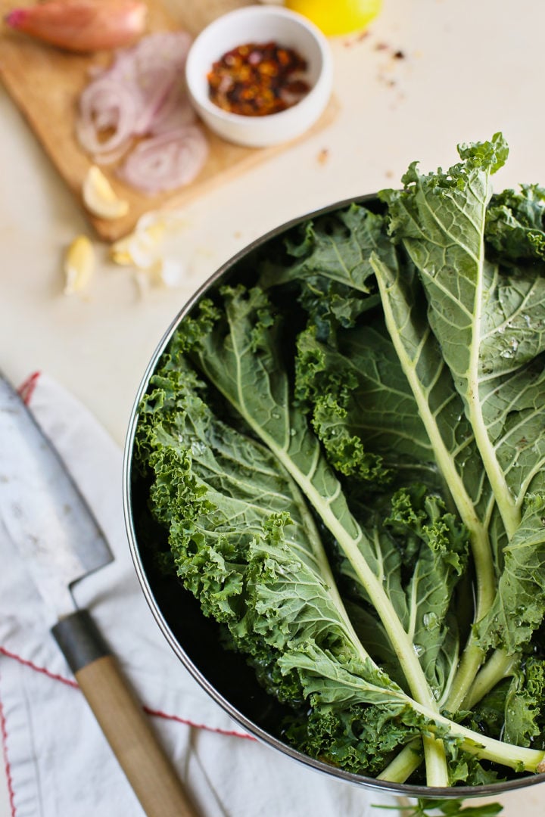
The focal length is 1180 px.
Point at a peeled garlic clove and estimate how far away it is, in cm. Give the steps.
Position in the image: (79, 265)
Edge pixels: (72, 294), (84, 235)
Apparent size = √((84 − 72)² + (294 − 235)²) = 60 px
Real size ≈ 2.9 cm
Depth = focal length × real size / apparent size = 1180 × 2.9 / 60 = 57.0 cm
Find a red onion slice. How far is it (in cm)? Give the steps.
Position in the image: (166, 160)
Edge pixels: (123, 180), (207, 141)
Apparent size = √((207 − 123)² + (180 − 141)²) = 93 px
Real size ≈ 4.6 cm
Depth = focal length × real size / apparent size = 1180 × 4.6 / 93 = 58.4 cm
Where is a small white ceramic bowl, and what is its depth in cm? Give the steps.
Position in the image: (260, 32)
Edge pixels: (192, 100), (328, 45)
Apparent size = √((328 − 192)² + (100 − 45)²) = 147 px
Real size ≈ 7.3 cm
Depth = focal length × real size / apparent size = 1180 × 7.3 / 147 = 58.6 cm
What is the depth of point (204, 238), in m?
0.58
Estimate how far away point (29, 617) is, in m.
0.53
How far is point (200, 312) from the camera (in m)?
0.47
